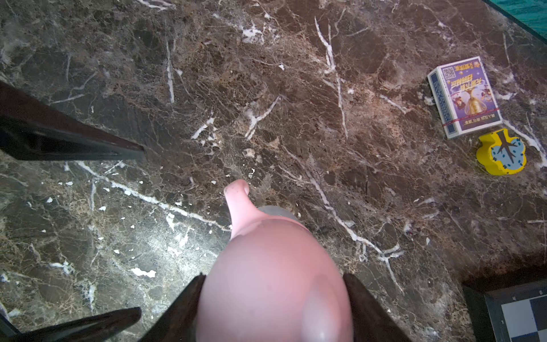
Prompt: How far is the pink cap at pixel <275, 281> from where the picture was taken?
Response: roughly 6.6 centimeters

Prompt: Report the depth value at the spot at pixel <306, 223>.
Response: roughly 24.7 centimeters

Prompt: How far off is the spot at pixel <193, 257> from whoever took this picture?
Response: roughly 24.2 centimeters

